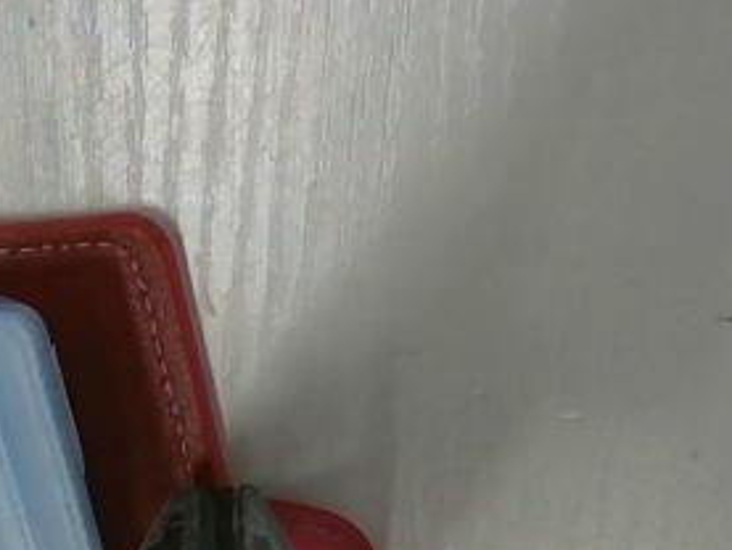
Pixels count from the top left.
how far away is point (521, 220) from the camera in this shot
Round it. Roughly 13 centimetres
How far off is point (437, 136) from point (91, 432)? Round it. Roughly 6 centimetres
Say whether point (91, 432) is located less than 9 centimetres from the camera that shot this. No
